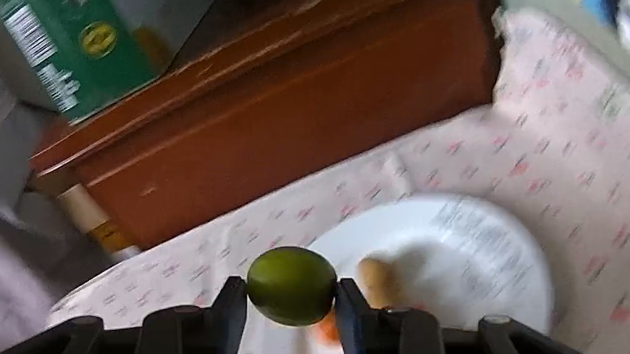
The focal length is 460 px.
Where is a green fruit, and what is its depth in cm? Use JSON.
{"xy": [289, 282], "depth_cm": 13.9}
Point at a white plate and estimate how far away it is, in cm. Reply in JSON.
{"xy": [465, 260], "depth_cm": 30.7}
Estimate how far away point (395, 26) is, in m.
0.38
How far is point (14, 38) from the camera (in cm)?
36.2
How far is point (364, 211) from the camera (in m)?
0.40
